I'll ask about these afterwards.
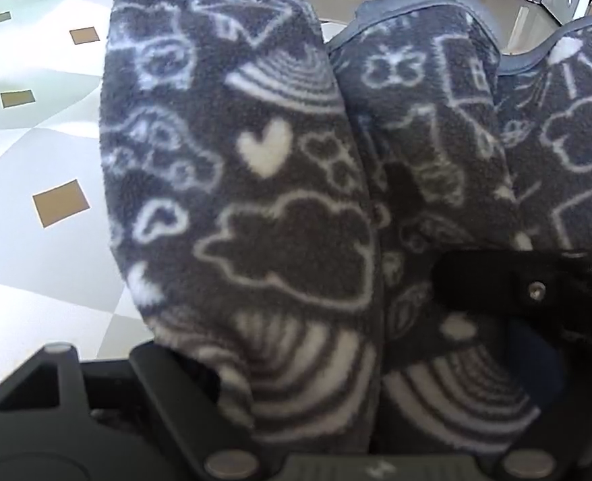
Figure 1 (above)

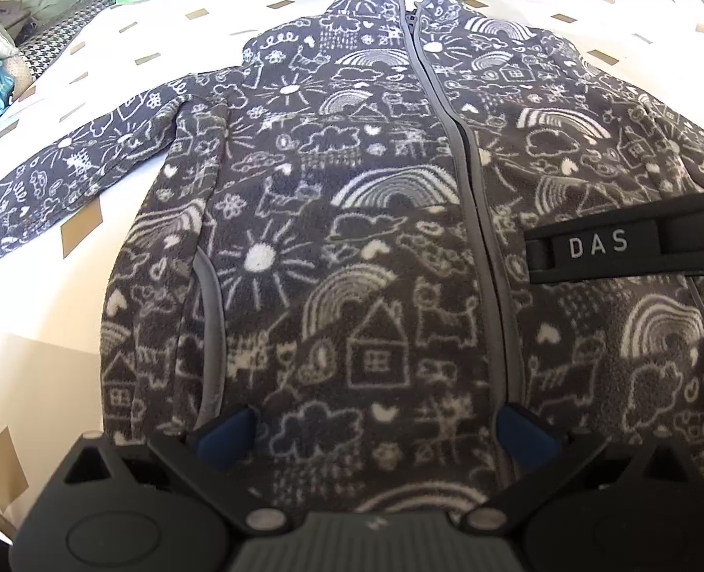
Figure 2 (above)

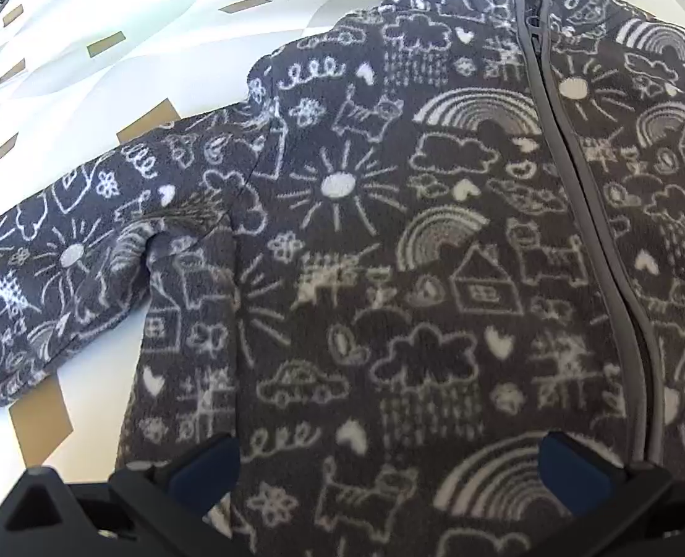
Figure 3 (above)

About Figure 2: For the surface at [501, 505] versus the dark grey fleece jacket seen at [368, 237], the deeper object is the dark grey fleece jacket seen at [368, 237].
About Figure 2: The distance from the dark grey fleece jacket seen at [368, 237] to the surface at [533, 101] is 194 millimeters.
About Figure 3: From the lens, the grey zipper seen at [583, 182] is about 186 millimeters away.
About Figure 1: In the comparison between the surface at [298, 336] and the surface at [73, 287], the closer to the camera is the surface at [298, 336].
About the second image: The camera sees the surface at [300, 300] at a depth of 158 millimeters.
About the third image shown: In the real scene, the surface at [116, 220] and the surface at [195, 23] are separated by 235 millimeters, point to point.
